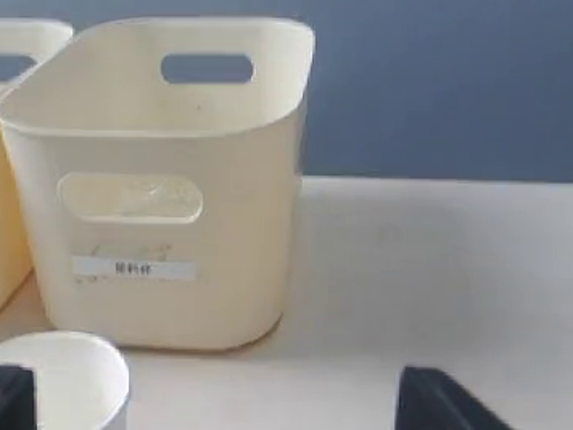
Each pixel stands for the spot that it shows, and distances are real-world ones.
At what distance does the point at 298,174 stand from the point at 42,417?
21.4 cm

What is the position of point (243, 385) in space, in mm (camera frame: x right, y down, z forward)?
(-24, 96, 447)

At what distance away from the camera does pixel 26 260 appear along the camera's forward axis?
0.527m

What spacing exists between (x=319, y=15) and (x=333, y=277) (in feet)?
1.456

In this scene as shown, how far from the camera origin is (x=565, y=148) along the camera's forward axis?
0.949m

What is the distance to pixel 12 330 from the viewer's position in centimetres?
49.6

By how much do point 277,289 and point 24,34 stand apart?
1.043 feet

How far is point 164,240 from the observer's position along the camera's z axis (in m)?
0.431

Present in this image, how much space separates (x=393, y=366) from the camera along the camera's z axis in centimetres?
46.4

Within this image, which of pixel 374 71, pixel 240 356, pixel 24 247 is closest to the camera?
pixel 240 356

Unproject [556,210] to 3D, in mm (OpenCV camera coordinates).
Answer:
(208, -4, 637)

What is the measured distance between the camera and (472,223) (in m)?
0.620

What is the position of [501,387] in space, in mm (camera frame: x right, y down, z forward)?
(117, 94, 448)

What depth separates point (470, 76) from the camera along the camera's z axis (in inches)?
36.05

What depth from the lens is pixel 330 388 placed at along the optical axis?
1.464ft

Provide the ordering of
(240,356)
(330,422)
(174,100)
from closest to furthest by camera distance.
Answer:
1. (330,422)
2. (240,356)
3. (174,100)

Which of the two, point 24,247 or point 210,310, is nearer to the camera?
point 210,310

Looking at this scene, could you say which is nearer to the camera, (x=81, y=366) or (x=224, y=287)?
(x=81, y=366)

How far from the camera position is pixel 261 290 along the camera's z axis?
463 mm

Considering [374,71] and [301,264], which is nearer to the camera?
[301,264]

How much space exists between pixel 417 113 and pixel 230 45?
1.245 ft

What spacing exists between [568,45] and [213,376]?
0.617 metres

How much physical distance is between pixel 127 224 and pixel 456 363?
204 mm
